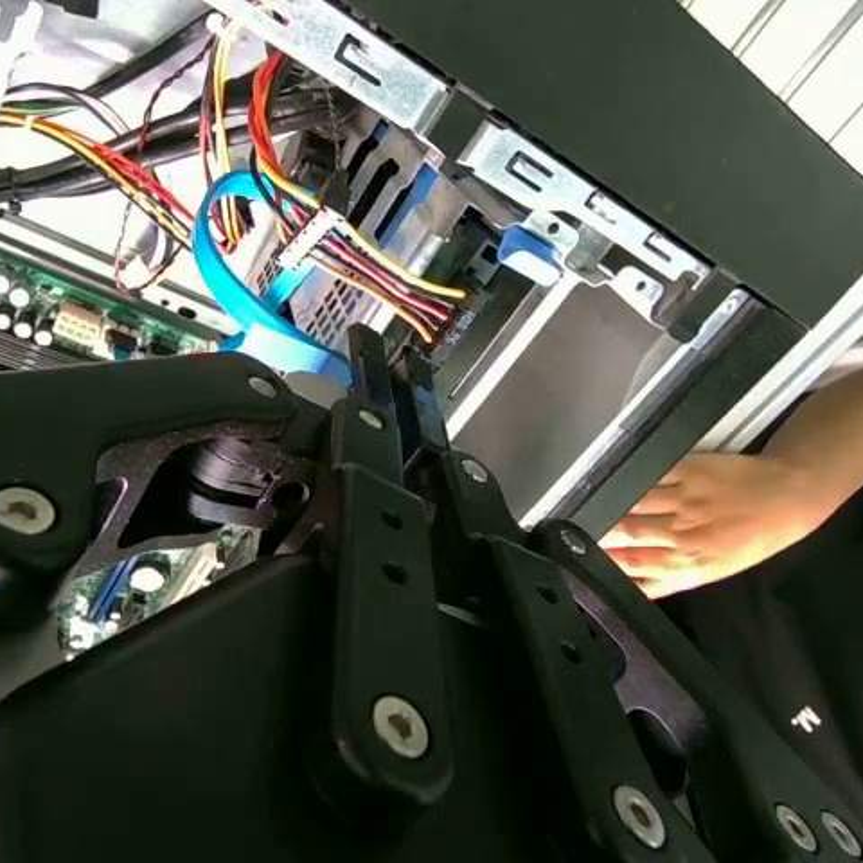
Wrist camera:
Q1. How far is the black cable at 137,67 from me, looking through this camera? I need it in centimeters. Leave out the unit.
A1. 28.1

